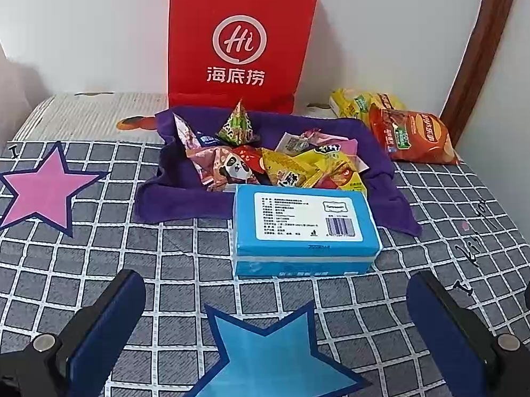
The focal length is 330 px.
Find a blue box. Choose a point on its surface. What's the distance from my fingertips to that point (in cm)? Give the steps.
Where the fingertips would meet: pixel (275, 266), depth: about 13.1 cm
Blue box: pixel (286, 230), depth: about 32.9 cm
Ahead = object depth - fingertip depth = 32.9 - 13.1 = 19.8 cm
Right of the fingertips: about 1.0 cm
Down from the fingertips: about 1.5 cm
Distance = sqrt(ahead^2 + right^2 + down^2) = sqrt(19.8^2 + 1.0^2 + 1.5^2) = 19.9 cm
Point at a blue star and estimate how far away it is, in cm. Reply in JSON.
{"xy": [271, 374], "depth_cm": 25.7}
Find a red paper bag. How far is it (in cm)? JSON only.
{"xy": [238, 21], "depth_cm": 45.3}
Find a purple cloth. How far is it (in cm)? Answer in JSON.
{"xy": [176, 194], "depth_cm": 37.2}
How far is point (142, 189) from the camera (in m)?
0.37
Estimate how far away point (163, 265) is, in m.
0.33
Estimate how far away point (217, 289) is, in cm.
32.3
